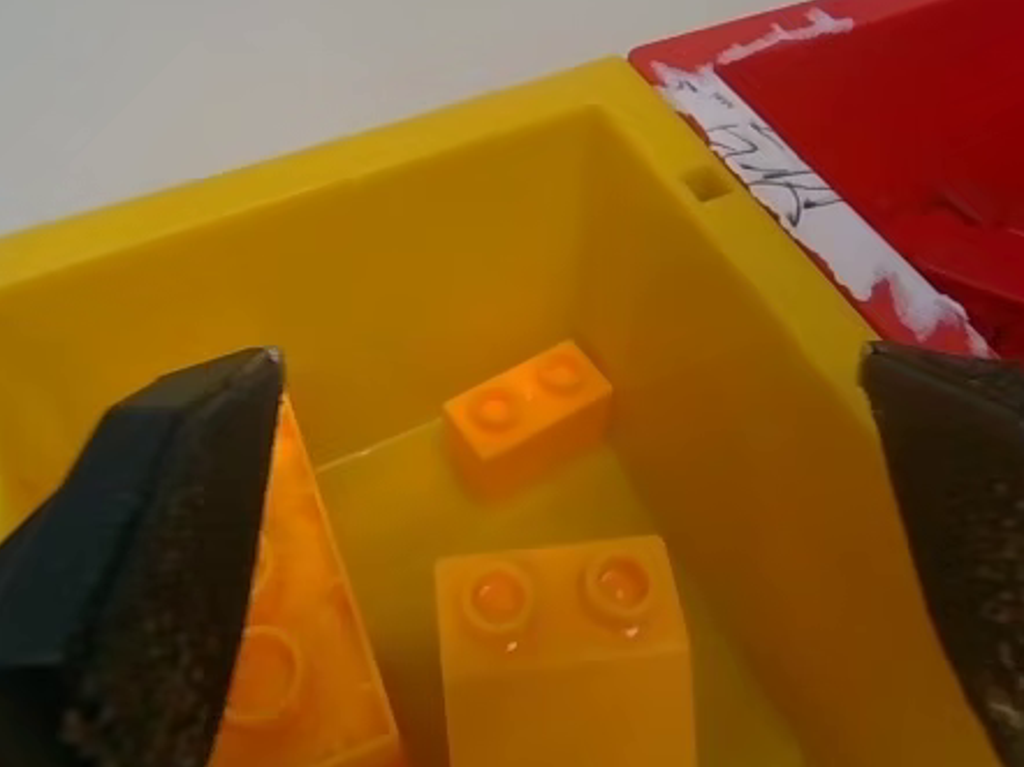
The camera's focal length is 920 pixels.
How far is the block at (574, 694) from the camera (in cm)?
12.8
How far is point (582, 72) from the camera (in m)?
0.156
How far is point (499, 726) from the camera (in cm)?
12.5
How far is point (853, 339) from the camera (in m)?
0.120
